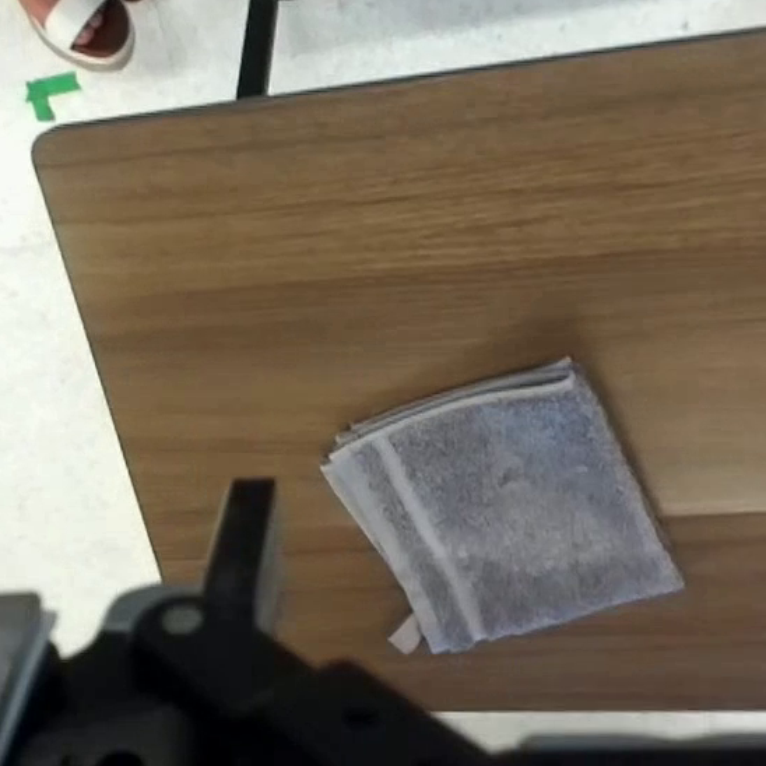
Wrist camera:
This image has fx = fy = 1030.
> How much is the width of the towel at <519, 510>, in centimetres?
16.4 centimetres
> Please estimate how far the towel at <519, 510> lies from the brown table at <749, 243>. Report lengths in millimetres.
199 millimetres
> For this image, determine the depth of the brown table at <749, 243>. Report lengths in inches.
21.5 inches
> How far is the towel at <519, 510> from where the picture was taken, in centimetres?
61.0 centimetres
